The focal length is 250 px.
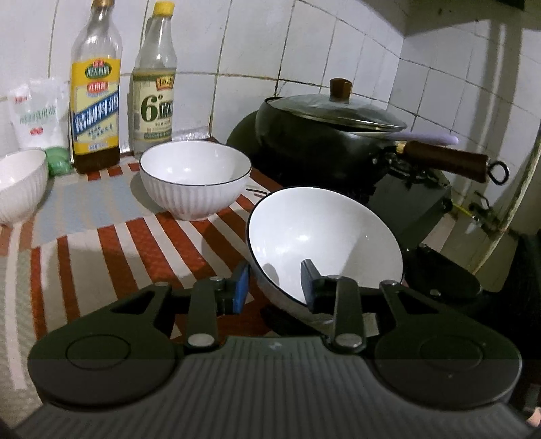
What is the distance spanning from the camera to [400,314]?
6.8 centimetres

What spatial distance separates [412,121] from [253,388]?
40.64 inches

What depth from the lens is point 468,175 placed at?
0.228 metres

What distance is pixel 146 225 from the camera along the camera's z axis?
0.781 feet

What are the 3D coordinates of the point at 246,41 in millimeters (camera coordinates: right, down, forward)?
(-50, -322, 411)

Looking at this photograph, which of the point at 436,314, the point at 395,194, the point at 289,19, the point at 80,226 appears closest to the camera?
the point at 436,314

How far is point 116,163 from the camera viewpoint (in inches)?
12.89

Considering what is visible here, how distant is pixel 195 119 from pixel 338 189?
0.291m

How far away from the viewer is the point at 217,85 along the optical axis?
17.02 inches

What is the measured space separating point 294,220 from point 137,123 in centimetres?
27.5

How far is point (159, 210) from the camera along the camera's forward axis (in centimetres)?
26.2

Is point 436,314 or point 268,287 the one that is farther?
point 268,287

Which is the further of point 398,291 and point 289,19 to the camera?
point 289,19

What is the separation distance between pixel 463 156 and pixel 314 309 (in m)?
0.262

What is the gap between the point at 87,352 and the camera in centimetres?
4.5

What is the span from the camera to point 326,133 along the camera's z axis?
0.332 metres

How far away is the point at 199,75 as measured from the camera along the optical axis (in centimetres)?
39.7

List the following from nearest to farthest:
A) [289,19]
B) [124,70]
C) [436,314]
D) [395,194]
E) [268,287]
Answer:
[436,314]
[268,287]
[124,70]
[289,19]
[395,194]

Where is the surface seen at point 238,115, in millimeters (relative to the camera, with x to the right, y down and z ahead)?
(-71, -193, 500)

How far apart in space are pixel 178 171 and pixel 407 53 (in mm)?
969

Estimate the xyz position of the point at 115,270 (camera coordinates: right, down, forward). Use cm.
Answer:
(-13.3, 5.3, 18.1)

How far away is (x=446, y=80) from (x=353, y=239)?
2.892 feet

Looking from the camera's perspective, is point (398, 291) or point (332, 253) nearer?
point (398, 291)
